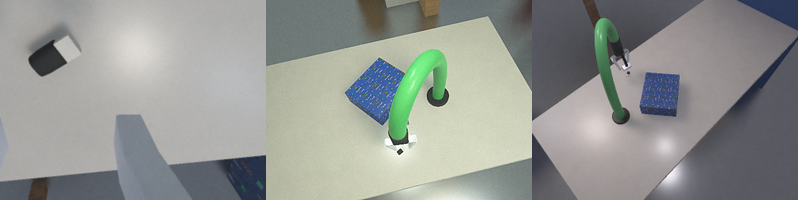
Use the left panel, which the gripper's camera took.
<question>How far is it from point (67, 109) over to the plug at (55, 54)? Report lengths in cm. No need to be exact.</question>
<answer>6cm.</answer>
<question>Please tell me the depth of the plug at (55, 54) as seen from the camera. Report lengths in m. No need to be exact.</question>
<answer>0.12m.</answer>
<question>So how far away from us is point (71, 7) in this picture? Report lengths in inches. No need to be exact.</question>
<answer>5in.</answer>
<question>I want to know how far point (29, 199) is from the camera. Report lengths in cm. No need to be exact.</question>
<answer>115cm.</answer>
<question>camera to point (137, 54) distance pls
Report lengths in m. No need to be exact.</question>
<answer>0.15m.</answer>
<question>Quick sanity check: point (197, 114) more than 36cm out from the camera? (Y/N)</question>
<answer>N.</answer>
